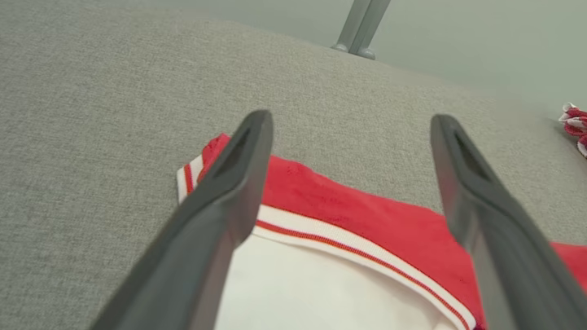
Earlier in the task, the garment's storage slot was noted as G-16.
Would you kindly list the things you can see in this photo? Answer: I can see a red and white garment, a grey textured surface, two grey gripper fingers, a metal post-like piece at the top, and a bunched red and white item at the right edge.
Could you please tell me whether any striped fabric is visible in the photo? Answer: Yes, there is striped fabric in view.
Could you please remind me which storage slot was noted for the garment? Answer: Slot G-16.
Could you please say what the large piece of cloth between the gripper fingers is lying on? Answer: The red and white cloth is lying on a grey, fabric-like surface.
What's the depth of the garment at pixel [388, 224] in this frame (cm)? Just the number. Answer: 23.6
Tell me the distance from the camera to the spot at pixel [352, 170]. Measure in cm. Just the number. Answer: 26.7
